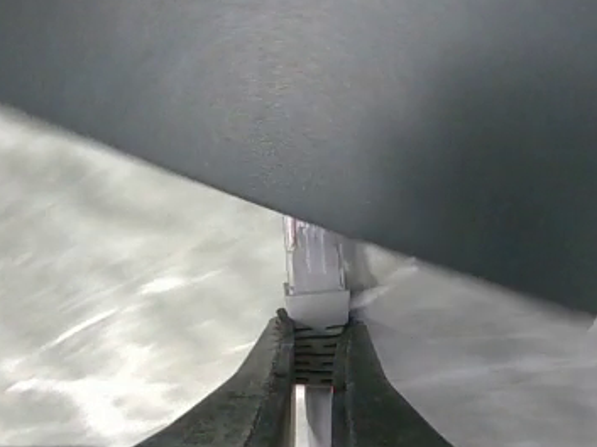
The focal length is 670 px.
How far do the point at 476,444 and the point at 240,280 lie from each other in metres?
0.07

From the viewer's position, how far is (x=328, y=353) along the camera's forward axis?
0.13 metres

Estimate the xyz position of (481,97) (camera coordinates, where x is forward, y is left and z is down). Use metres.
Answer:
(0.108, -0.030, -0.020)

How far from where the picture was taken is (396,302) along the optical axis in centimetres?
14.4

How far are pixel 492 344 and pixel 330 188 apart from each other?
0.05 meters

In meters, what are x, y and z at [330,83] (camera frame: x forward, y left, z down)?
(0.114, -0.006, -0.024)

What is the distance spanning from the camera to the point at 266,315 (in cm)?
15.6

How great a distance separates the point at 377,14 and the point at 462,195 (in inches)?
1.32

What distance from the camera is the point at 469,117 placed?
0.11 meters

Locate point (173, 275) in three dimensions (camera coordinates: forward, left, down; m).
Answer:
(0.161, 0.030, 0.012)

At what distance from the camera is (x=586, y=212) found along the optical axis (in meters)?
0.11

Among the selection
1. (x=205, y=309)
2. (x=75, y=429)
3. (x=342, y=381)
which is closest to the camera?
(x=342, y=381)

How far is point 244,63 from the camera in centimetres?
11.8

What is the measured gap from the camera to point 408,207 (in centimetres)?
11.8

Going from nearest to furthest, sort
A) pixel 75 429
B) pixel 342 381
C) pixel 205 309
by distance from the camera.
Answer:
1. pixel 342 381
2. pixel 205 309
3. pixel 75 429

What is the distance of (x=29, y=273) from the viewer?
0.575 ft

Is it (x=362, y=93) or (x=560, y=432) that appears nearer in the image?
(x=362, y=93)

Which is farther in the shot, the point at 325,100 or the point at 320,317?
the point at 320,317

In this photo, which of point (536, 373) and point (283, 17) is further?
point (536, 373)

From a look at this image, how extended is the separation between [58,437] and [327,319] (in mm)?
105

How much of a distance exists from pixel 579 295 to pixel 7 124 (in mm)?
132

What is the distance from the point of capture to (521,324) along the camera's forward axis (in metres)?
0.14
